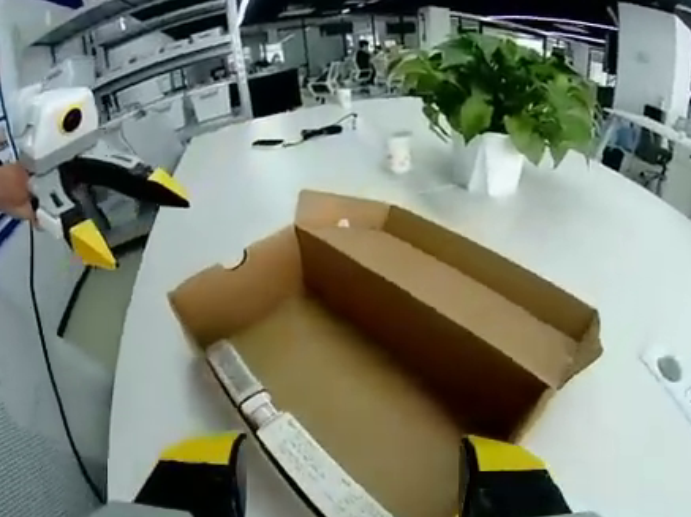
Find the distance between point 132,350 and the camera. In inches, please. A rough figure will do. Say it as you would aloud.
thirteen inches
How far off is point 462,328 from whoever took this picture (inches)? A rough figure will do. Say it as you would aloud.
nine inches
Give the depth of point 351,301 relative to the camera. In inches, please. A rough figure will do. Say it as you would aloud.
thirteen inches
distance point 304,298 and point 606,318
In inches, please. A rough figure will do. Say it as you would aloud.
fifteen inches
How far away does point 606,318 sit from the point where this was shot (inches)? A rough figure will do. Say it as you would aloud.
twelve inches
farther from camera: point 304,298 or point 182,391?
point 304,298
